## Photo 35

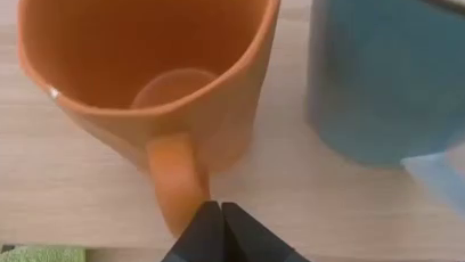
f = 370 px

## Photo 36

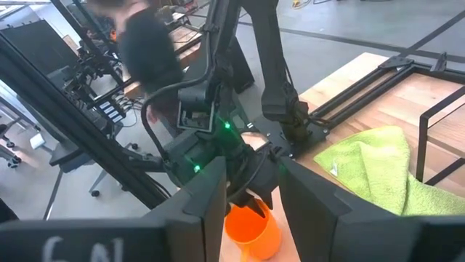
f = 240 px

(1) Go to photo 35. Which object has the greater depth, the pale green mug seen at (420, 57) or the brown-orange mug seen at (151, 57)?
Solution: The brown-orange mug
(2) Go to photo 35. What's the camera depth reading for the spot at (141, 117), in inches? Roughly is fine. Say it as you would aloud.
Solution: Four inches
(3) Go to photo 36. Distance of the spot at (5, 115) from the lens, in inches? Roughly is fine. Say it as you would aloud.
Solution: One hundred forty-four inches
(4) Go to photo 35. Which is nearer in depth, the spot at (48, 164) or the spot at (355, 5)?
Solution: The spot at (355, 5)
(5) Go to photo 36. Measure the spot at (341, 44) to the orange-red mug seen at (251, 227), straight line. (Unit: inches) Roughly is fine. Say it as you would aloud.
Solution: One hundred eleven inches
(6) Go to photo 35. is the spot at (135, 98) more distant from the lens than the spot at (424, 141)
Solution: Yes
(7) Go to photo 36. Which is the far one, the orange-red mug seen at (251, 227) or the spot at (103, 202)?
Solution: The spot at (103, 202)
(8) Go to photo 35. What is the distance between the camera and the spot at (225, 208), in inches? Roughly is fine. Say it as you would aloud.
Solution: Four inches
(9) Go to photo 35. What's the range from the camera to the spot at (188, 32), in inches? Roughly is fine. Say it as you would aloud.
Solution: Seven inches
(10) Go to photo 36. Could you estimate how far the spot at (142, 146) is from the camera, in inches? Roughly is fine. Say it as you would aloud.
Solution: One hundred eight inches
